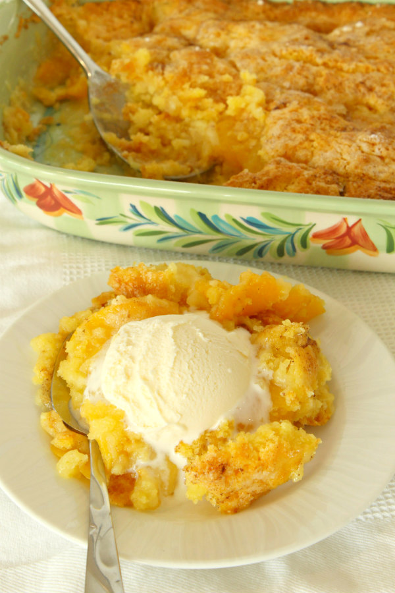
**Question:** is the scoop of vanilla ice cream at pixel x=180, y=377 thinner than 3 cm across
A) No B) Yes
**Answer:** A

